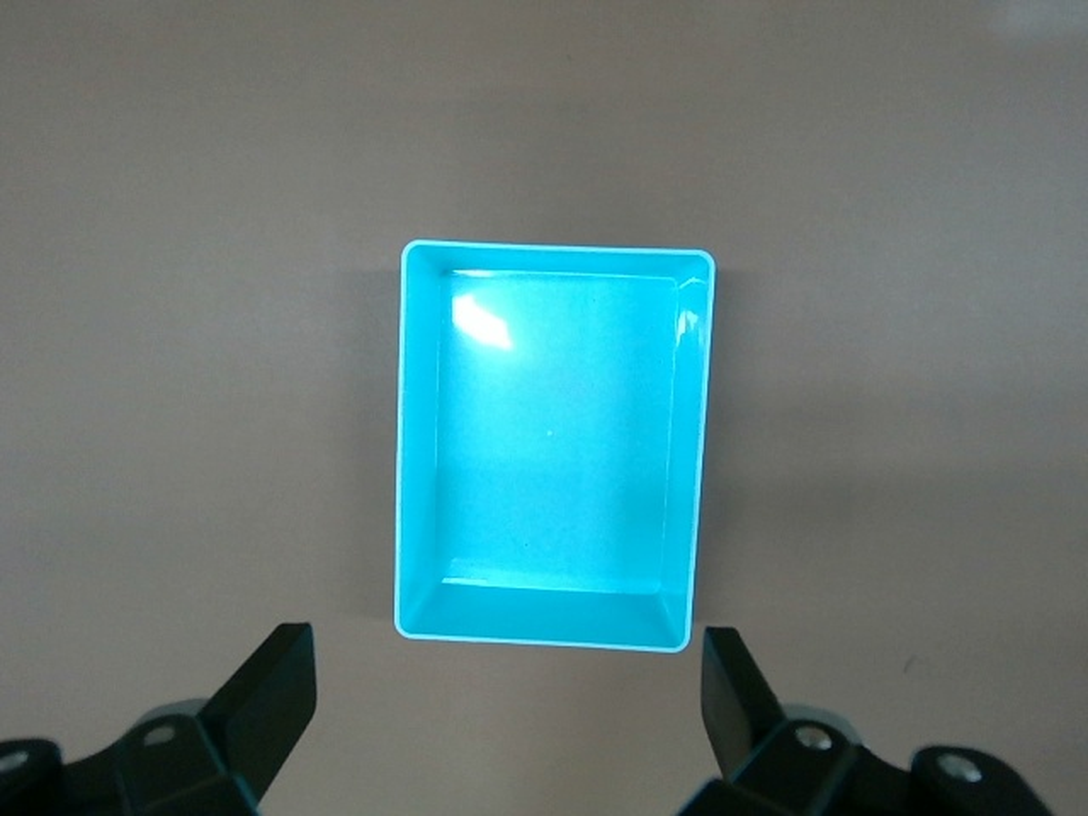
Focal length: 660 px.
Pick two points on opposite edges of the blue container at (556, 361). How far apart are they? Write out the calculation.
Physical size ~ 24.5 cm
Edges: (398, 440), (700, 451)
Size in the image = sqrt((700 - 398)**2 + (451 - 440)**2) = 302 px
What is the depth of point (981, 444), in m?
0.61
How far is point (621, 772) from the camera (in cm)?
65.0
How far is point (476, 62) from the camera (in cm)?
58.9
